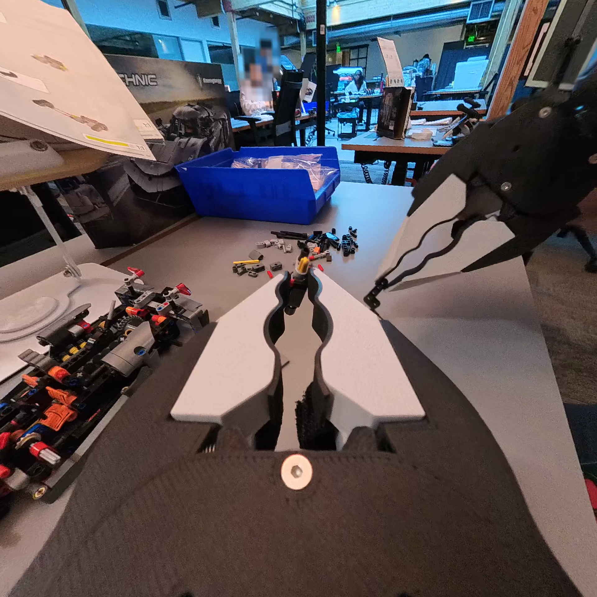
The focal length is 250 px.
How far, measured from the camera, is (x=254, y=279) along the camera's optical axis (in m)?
0.358

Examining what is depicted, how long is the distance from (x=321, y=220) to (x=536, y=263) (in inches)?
73.34

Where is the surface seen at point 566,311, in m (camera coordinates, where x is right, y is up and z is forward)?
(1.368, -0.066, 1.281)

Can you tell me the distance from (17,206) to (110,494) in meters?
1.221

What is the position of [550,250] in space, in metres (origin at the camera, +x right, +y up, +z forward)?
(1.737, 0.329, 1.728)

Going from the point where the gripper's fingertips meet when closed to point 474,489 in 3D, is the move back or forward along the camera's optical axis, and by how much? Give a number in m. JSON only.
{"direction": "back", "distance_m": 0.101}

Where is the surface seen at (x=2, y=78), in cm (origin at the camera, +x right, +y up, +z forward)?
(-27.5, 20.5, 23.3)

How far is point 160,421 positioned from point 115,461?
0.011 metres

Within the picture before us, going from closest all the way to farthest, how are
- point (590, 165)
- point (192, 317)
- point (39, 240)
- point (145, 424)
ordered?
point (145, 424) < point (590, 165) < point (192, 317) < point (39, 240)

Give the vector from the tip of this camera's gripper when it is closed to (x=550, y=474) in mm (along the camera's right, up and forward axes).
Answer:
(165, -131, 13)

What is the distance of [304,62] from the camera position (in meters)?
2.885

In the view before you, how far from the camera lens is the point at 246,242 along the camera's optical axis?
0.447m

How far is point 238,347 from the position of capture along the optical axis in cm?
8.3

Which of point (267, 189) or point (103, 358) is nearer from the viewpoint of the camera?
point (103, 358)

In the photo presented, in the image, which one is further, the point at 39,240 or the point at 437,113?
the point at 437,113

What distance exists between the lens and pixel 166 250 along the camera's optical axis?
0.438 m

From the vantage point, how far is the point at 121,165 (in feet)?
1.355

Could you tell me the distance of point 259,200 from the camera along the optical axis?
1.588ft

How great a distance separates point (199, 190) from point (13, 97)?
0.294 m

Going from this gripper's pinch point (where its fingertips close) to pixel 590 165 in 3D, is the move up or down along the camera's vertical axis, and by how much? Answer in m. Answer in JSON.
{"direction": "up", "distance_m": 0.064}

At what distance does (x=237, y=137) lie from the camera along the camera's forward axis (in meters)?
2.343

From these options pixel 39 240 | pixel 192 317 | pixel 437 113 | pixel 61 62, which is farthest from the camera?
pixel 437 113

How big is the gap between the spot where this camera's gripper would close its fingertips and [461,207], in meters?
0.136

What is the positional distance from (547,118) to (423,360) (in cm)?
18.6

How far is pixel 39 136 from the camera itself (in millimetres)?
244

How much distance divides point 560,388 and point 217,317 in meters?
1.341

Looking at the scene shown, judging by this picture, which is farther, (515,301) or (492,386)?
(515,301)
